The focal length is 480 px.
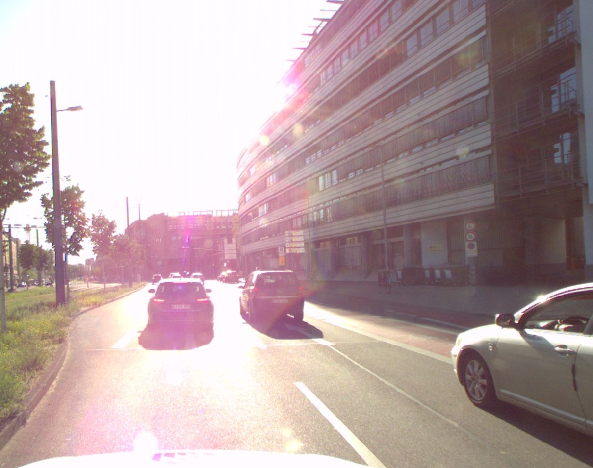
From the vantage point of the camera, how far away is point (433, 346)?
1014 centimetres

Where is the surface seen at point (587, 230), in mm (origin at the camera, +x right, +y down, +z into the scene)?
(13104, -35, 26595)

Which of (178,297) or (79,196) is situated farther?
(79,196)

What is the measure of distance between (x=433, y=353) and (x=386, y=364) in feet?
5.27

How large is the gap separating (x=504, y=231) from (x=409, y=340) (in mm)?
28426

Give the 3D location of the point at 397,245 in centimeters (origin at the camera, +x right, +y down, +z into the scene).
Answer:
(734, 100, 4035)

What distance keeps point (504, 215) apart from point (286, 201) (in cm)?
2687

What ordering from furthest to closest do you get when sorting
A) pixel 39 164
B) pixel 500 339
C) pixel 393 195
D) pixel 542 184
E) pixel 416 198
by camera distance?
pixel 393 195 → pixel 416 198 → pixel 542 184 → pixel 39 164 → pixel 500 339

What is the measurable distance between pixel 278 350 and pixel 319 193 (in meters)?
40.7

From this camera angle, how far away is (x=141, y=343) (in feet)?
32.7

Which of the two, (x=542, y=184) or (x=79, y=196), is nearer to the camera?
(x=79, y=196)

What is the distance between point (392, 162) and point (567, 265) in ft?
48.7

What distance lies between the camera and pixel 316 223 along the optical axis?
166ft

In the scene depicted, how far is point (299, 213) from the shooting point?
54.4 m

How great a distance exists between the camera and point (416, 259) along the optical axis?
37909 millimetres

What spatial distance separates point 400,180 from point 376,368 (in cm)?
3063

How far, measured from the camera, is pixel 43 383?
18.1ft

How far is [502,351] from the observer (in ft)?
17.6

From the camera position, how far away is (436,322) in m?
14.8

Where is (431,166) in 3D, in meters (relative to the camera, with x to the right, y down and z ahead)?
(8.29, -4.26, 34.94)

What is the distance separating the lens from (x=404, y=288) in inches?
1287

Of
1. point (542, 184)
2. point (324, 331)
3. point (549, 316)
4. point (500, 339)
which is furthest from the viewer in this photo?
point (542, 184)

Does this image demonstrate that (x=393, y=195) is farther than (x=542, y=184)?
Yes
